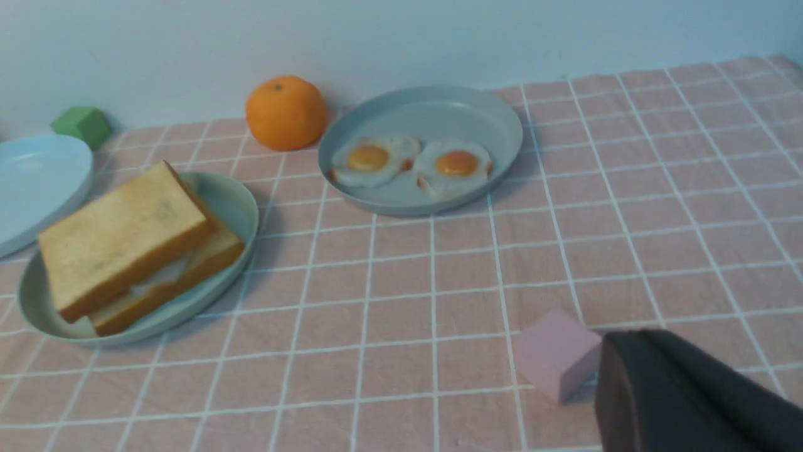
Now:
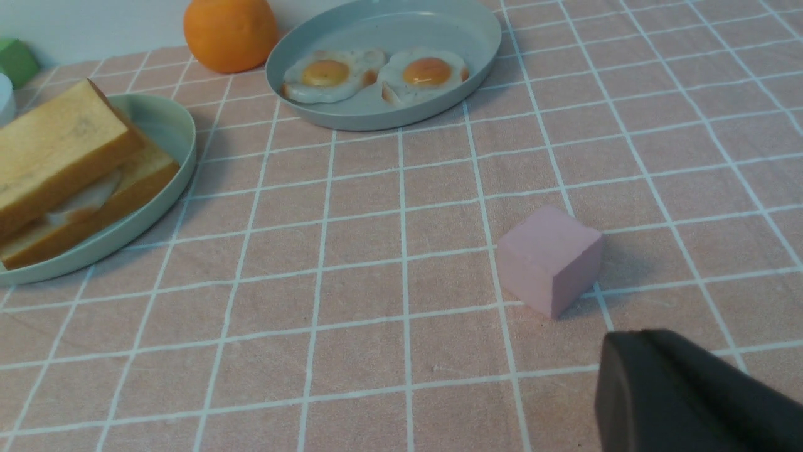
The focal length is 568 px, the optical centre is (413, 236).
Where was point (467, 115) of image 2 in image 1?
[490, 206]
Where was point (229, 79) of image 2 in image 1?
[283, 156]
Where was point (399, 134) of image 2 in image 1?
[431, 220]
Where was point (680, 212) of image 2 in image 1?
[669, 311]
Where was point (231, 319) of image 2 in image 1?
[287, 387]
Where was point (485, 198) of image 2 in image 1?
[504, 287]
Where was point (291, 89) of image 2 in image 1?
[338, 173]
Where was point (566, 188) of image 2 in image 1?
[573, 282]
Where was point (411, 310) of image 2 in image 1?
[440, 388]
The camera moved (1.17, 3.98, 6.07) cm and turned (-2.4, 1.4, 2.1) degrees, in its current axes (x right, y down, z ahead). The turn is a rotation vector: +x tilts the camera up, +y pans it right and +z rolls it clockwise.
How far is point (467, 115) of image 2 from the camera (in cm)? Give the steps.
In image 1: (490, 206)
Lens distortion: small
Without the rotation = (490, 206) rotated by (2.4, -1.4, -2.1) degrees = (475, 180)
Disparity in y = 180 - 115 = 65 px
Pixels from centre = 180 - 236 = -56 px
Depth = (focal length * move down - pixels from centre * move ahead) / disparity = (568 * 3.98 - (-56) * 6.07) / 65 = (2260.64 - (-339.92)) / 65 = 2600.56 / 65 = 40.0 cm
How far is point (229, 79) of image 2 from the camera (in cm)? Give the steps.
In image 1: (283, 156)
Lens distortion: small
Without the rotation = (283, 156) rotated by (2.4, -1.4, -2.1) degrees = (264, 136)
Disparity in y = 136 - 79 = 57 px
Pixels from centre = 136 - 236 = -100 px
Depth = (focal length * move down - pixels from centre * move ahead) / disparity = (568 * 3.98 - (-100) * 6.07) / 57 = (2260.64 - (-607)) / 57 = 2867.64 / 57 = 50.3 cm
